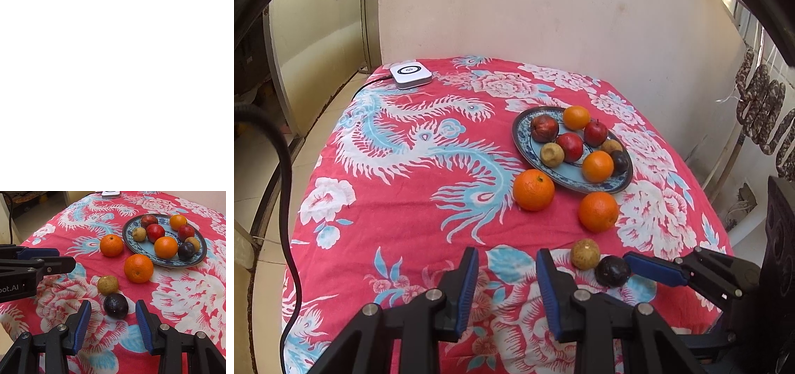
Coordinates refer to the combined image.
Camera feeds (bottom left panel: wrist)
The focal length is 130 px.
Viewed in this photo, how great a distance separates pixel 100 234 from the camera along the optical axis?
223mm

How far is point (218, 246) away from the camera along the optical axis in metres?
0.186

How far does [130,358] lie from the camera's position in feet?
0.348

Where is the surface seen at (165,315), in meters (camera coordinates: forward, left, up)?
(0.129, -0.058, -0.038)

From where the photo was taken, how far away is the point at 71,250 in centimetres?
20.3

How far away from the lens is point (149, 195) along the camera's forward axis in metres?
0.342

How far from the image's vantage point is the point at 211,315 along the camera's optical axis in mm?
118

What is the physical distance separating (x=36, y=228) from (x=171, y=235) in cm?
183.4

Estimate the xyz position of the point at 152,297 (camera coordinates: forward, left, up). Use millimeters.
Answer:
(144, -46, -18)

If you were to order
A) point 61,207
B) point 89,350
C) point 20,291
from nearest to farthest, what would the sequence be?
point 20,291
point 89,350
point 61,207

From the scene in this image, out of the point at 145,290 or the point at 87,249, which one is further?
the point at 87,249

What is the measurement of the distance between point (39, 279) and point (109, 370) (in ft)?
0.338

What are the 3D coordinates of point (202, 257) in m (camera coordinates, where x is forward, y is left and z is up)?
(0.152, -0.133, 0.034)

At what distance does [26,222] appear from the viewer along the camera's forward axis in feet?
5.366

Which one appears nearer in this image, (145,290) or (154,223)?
(145,290)

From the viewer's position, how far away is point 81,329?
8.3 cm

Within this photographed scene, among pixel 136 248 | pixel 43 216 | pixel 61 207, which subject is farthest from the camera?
pixel 61 207

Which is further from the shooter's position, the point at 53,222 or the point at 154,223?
the point at 53,222

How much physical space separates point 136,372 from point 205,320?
97mm

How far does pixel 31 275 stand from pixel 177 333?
102mm

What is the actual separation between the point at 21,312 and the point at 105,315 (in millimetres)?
120

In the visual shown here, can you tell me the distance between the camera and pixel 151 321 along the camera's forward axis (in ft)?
0.283

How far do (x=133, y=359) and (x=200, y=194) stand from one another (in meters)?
0.502
